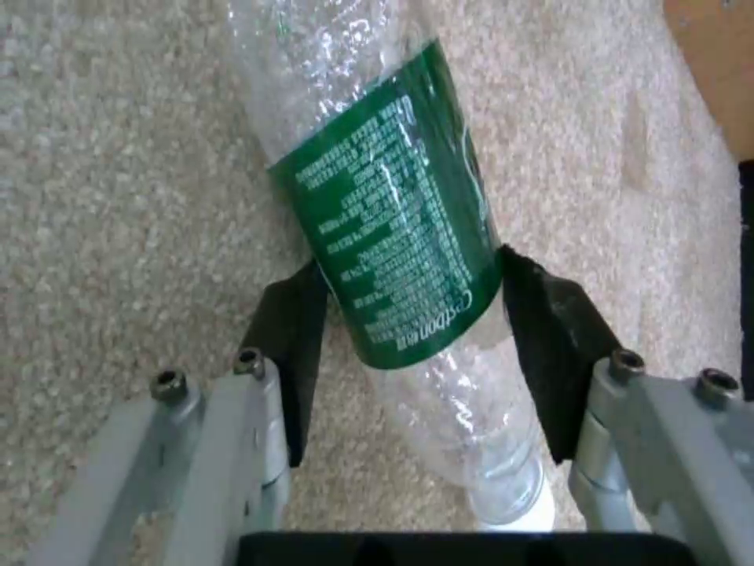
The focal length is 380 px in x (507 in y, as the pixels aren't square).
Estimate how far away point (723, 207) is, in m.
0.475
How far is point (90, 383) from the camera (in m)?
0.100
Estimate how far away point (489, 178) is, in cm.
20.2
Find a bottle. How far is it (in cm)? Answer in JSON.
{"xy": [360, 126], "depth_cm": 10.5}
